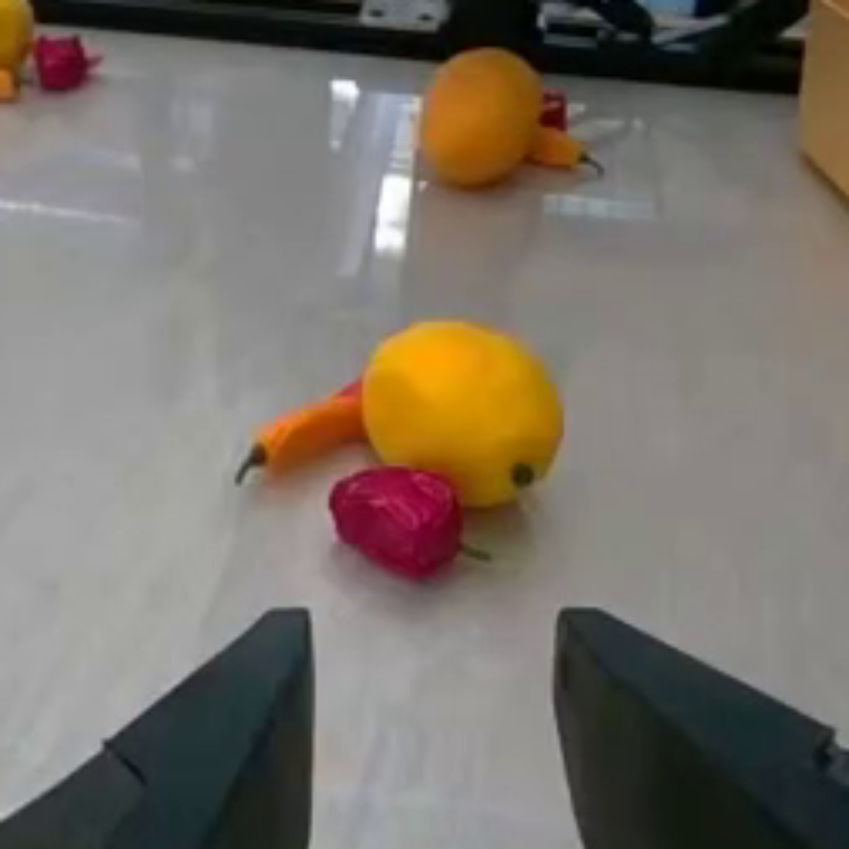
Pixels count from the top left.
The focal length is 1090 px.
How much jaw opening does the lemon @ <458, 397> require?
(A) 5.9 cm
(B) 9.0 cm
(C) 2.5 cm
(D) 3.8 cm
A
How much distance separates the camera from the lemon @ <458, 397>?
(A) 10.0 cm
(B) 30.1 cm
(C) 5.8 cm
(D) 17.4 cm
B
